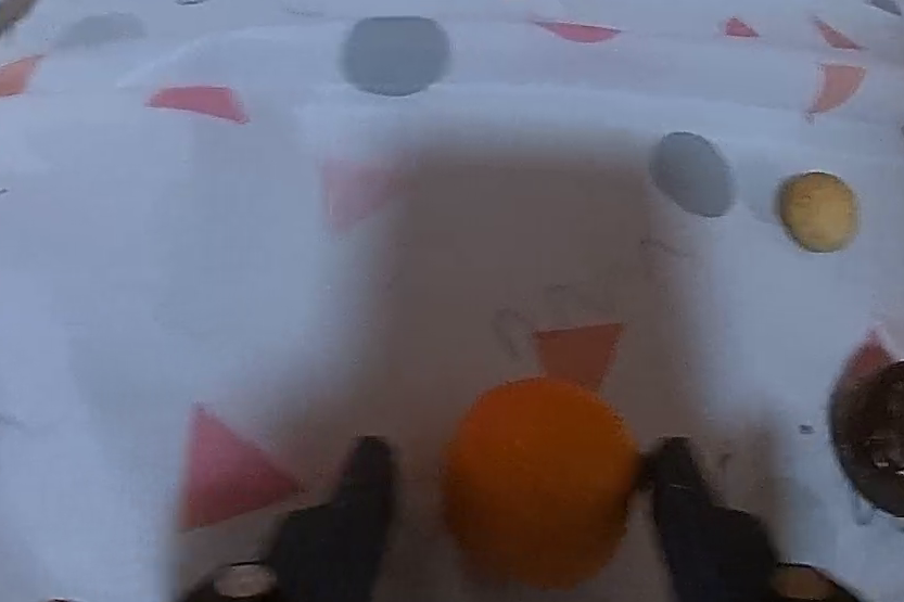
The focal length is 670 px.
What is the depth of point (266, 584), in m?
0.076
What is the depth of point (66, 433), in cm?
11.1
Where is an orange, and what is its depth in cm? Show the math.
Location: (538, 462)
Endpoints: (446, 460), (628, 501)
Apparent size = √((628 − 446)² + (501 − 460)²) = 187 px
Real size ≈ 3.2 cm
Depth = focal length × real size ÷ apparent size = 670 × 3.2 ÷ 187 = 11.5 cm
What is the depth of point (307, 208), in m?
0.159
